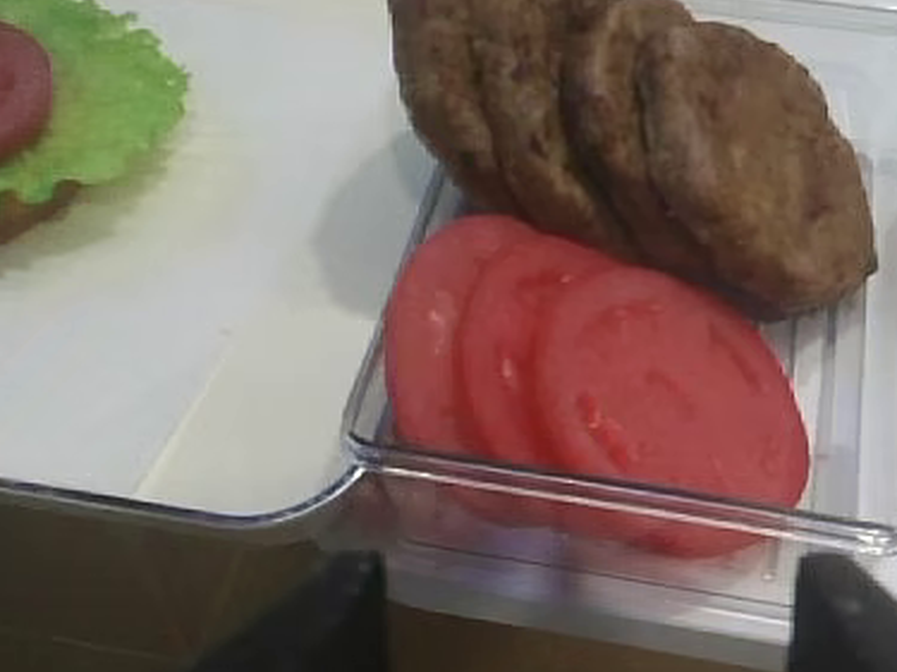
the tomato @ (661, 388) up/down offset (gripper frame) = 37 millimeters down
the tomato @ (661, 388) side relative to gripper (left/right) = right
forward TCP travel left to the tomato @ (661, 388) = 169 millimeters
